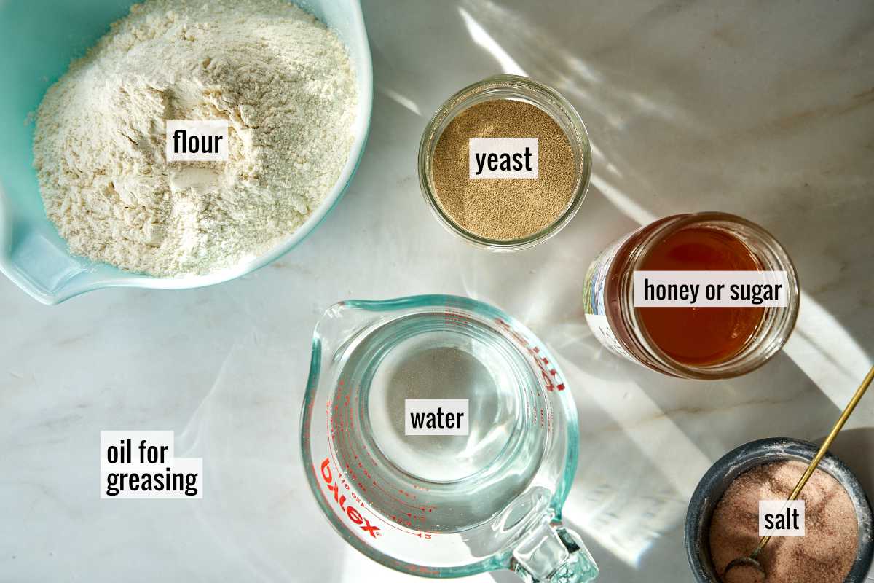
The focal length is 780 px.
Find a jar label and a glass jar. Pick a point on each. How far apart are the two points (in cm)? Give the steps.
Jar label: pixel (597, 299), depth ≈ 35.0 cm
Glass jar: pixel (628, 319), depth ≈ 32.0 cm
Difference in the image plane ≈ 1.0 cm
Depth difference = 35.0 - 32.0 = 3.0 cm
Distance = sqrt(difference in the image plane^2 + depth difference^2) = sqrt(1.0^2 + 3.0^2) = 3.2 cm
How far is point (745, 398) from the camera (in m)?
0.39
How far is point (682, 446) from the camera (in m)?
0.40
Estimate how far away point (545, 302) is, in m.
0.39
